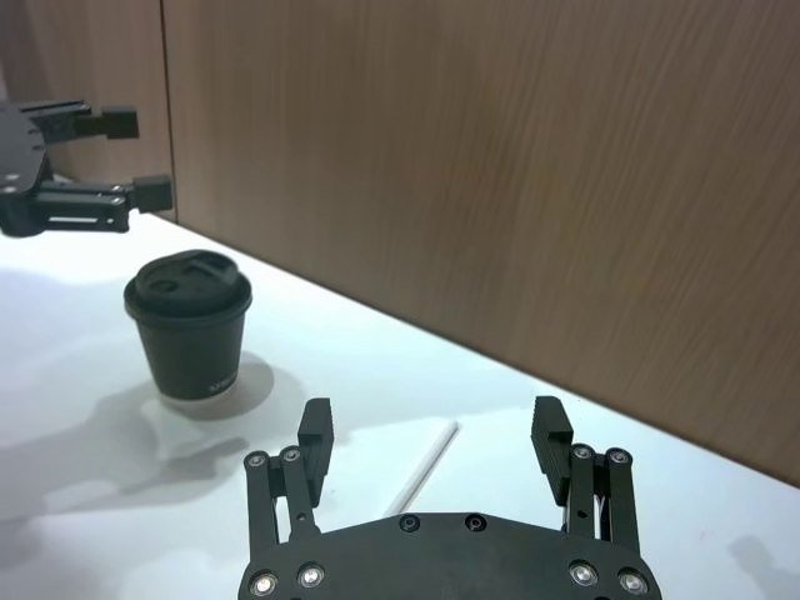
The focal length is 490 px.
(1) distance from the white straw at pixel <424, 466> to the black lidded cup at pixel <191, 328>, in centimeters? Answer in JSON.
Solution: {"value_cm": 20.1}
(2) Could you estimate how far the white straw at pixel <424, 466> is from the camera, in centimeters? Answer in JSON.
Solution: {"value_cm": 38.1}
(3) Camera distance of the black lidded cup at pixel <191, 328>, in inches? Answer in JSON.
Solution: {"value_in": 13.4}
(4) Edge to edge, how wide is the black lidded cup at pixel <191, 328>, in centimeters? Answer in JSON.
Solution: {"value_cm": 8.3}
